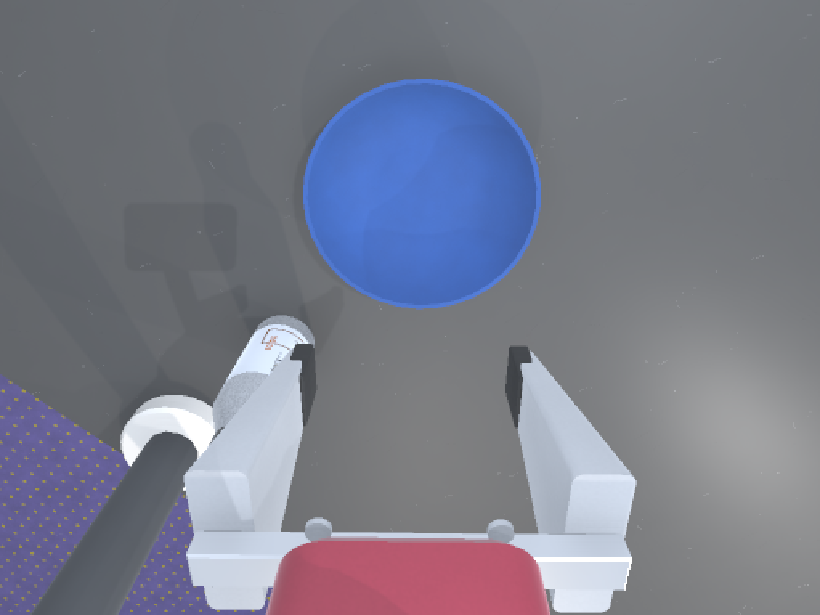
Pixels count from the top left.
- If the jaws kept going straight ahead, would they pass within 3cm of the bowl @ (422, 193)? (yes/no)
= Yes.
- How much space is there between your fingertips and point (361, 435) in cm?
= 33.2
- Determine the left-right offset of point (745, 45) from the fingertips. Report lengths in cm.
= right: 22.1
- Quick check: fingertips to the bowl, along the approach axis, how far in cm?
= 23.2
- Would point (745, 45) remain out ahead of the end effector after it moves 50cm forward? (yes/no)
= No.
